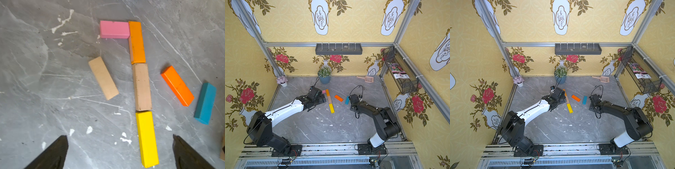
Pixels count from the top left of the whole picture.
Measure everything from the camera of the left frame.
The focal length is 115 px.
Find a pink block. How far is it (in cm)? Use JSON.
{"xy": [114, 29], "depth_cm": 23.3}
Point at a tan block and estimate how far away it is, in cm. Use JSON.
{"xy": [141, 87], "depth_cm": 23.0}
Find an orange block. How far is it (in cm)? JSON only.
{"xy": [137, 42], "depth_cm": 24.4}
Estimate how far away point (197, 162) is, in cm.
6.6
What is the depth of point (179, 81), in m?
0.259
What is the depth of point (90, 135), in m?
0.203
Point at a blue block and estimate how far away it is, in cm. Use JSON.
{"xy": [205, 103], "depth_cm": 27.0}
